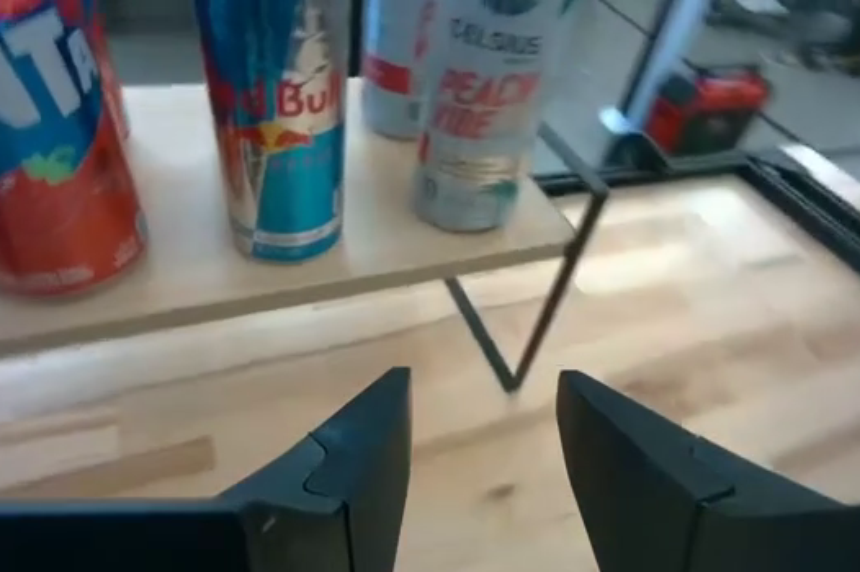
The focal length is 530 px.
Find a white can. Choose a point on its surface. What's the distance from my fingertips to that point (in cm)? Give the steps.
Where the fingertips would meet: pixel (486, 392), depth ≈ 11.0 cm
White can: pixel (501, 38), depth ≈ 19.8 cm
Ahead = object depth − fingertip depth = 19.8 − 11.0 = 8.8 cm
Right of the fingertips ≈ 1.4 cm
Down from the fingertips ≈ -11.7 cm
Straight-line distance = √(ahead² + right² + down²) = √(8.8² + 1.4² + (-11.7)²) = 14.7 cm
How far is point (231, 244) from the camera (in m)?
0.25
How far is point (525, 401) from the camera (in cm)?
39.1
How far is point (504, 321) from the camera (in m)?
0.44
